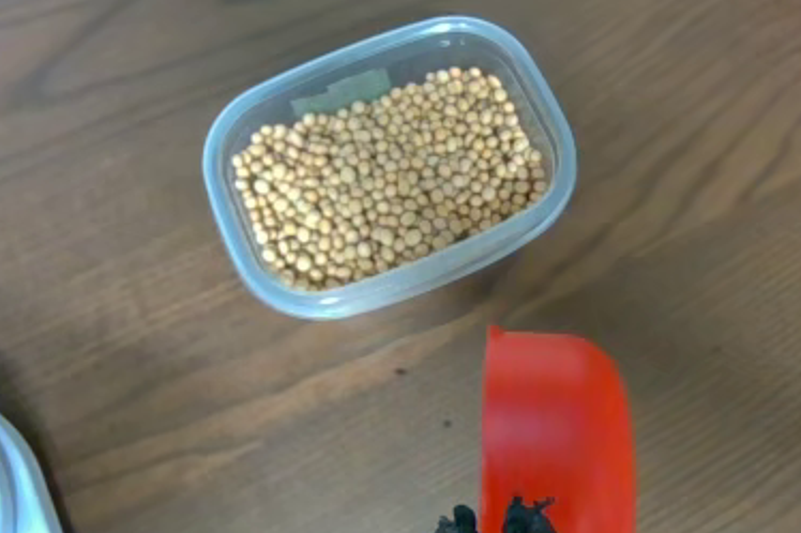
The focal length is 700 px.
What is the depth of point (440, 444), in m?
0.35
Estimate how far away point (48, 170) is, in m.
0.39
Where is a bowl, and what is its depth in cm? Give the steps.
Position in the image: (455, 41)
Edges: (223, 234), (555, 102)
Size in the image = sqrt((555 - 223)^2 + (234 - 102)^2) = 357 px
True size ≈ 15.9 cm
Distance = focal length * true size / size in the image = 700 * 15.9 / 357 = 31.2 cm
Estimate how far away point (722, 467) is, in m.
0.35
